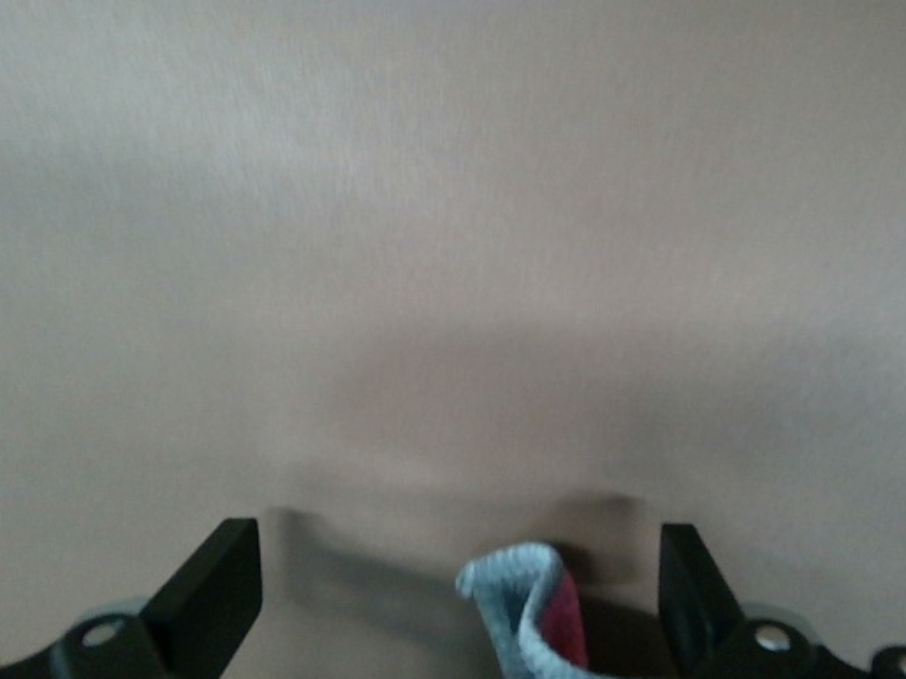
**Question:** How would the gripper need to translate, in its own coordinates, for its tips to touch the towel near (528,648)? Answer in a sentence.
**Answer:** Seen from the gripper's frame, the fingertips reach the towel by moving 0.014 meters to the right, 0.003 meters down and 0.038 meters back.

